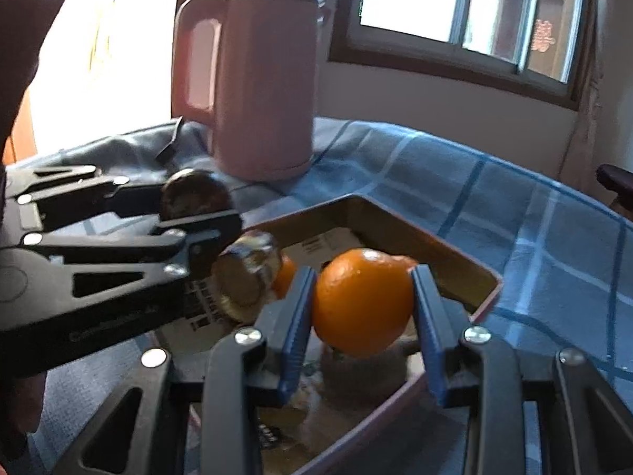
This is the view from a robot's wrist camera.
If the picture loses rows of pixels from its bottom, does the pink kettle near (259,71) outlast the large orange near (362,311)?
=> yes
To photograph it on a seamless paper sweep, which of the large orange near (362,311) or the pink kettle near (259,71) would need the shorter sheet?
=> the large orange
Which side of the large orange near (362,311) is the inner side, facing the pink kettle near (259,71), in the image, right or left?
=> left
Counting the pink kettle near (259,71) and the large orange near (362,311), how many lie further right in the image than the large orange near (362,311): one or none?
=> none
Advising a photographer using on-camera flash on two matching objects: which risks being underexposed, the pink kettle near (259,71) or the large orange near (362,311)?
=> the pink kettle
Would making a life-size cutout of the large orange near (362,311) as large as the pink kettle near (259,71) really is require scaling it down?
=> no
